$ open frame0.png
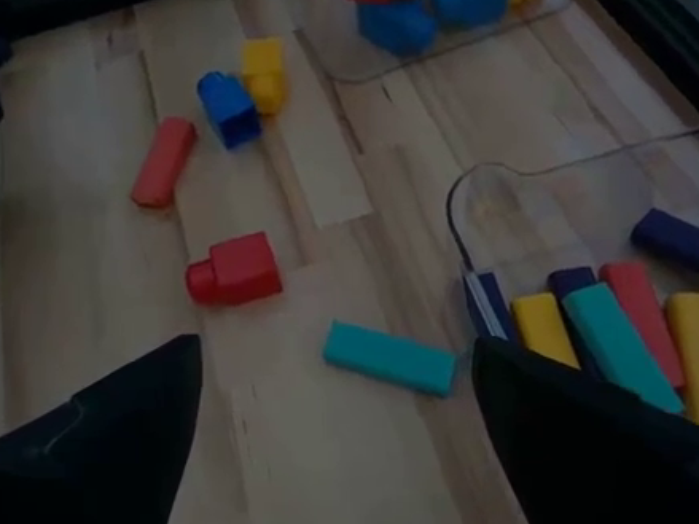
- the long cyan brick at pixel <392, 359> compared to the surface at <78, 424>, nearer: surface at <78, 424>
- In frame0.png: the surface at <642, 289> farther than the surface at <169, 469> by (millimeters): 236
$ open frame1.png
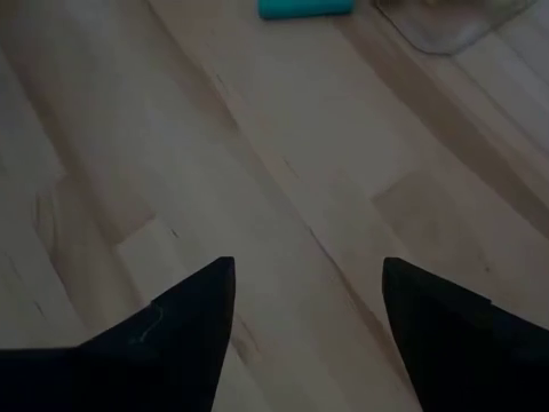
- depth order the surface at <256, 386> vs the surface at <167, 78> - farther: surface at <167, 78>
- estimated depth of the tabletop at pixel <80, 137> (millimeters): 315
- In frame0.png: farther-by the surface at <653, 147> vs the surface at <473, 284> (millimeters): 70
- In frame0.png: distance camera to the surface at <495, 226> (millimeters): 365
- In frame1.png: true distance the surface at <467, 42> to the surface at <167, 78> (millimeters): 240
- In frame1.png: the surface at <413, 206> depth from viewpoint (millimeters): 261
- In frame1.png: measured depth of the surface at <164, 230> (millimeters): 287
